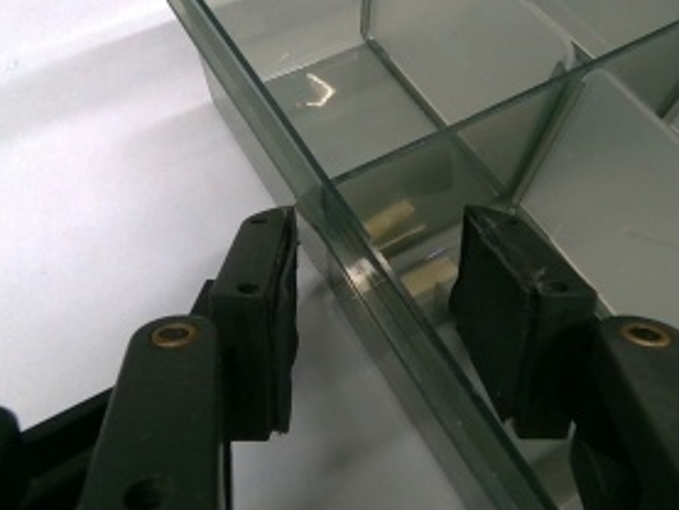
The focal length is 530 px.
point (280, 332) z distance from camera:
7.6cm
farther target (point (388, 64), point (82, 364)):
Point (388, 64)
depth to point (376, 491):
9.6cm
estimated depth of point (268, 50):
13.9cm
